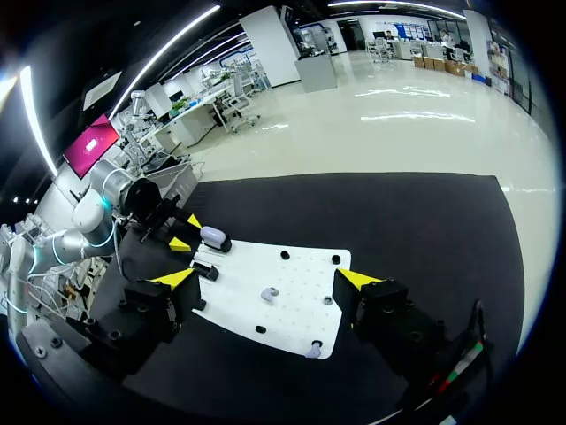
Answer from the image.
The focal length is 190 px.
What depth would a depth sensor at the camera report for the spot at [267, 66] in m? Tell me briefly.
Depth: 4.10 m.
How far from the spot at [177, 150] is the spot at [217, 267] in m? Tell me briefly.
Roughly 4.47 m in a straight line.
what depth is the spot at [189, 101] at
Measure in m. Tell me briefly.
3.94 m.
Report the depth value at the spot at [260, 135]. Measure in m. Tell me briefly.
Close to 2.60 m.
Need depth of the spot at [406, 86] from the camera. Measure in m. Tell me briefly.
I'd say 2.26 m.
